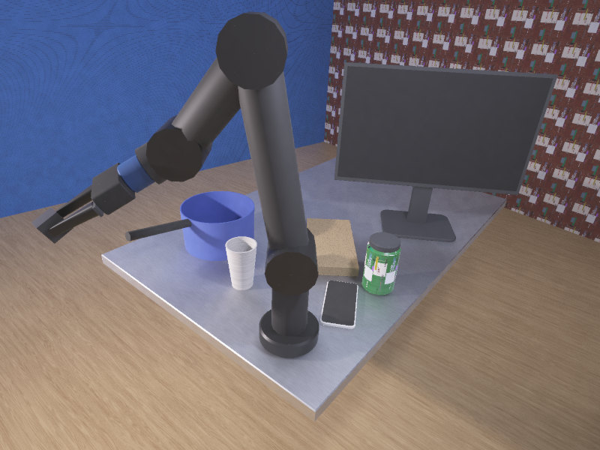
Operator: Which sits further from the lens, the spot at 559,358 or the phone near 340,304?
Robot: spot at 559,358
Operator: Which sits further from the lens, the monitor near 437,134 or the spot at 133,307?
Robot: spot at 133,307
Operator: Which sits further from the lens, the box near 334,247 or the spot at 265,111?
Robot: box near 334,247
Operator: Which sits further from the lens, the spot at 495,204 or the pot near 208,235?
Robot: spot at 495,204
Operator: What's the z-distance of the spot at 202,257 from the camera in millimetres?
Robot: 1076
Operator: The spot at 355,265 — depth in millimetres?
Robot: 1033
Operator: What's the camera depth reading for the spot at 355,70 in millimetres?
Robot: 1086
